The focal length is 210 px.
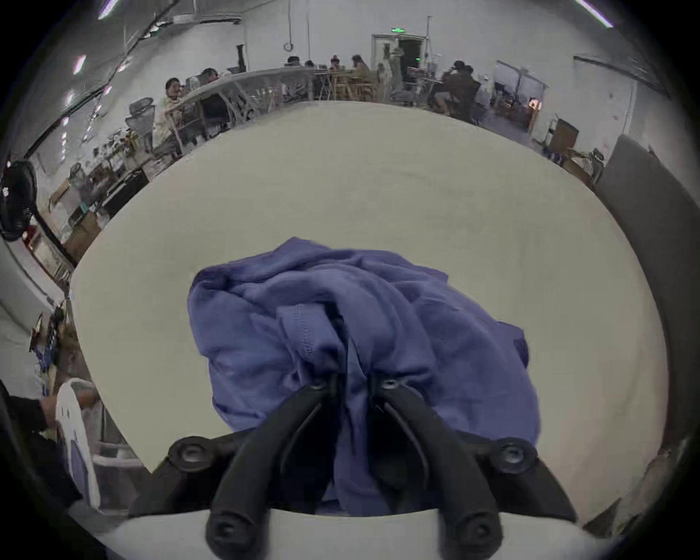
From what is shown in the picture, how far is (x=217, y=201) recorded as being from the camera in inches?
12.01

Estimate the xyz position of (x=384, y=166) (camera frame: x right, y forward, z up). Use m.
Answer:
(0.065, 0.356, 0.220)

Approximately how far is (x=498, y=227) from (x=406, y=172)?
18.9 cm

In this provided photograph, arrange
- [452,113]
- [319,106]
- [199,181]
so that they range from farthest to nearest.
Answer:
1. [452,113]
2. [319,106]
3. [199,181]

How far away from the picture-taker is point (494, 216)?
278 millimetres

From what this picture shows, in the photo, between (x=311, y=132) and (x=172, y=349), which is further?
(x=311, y=132)

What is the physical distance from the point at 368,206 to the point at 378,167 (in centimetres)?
13.6

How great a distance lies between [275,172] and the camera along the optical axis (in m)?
0.35

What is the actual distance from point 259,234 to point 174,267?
0.453 feet

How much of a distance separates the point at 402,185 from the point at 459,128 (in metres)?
0.73

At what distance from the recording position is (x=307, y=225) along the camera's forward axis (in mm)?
254

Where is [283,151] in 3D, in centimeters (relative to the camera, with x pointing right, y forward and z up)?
(-16.0, 41.6, 30.6)

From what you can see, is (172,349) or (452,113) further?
(452,113)

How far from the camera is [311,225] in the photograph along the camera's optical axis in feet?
0.83

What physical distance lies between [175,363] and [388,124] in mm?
815

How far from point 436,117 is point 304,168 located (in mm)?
870

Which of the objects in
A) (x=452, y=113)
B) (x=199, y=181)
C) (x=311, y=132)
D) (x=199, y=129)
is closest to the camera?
(x=199, y=181)

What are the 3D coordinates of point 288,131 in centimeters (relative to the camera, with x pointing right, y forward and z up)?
(-19.5, 53.0, 47.4)

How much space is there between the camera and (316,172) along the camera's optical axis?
338mm

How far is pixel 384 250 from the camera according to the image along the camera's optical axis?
22.0 cm

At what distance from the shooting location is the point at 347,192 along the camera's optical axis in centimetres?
29.7

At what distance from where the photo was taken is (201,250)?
0.780 ft

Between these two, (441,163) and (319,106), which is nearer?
(441,163)
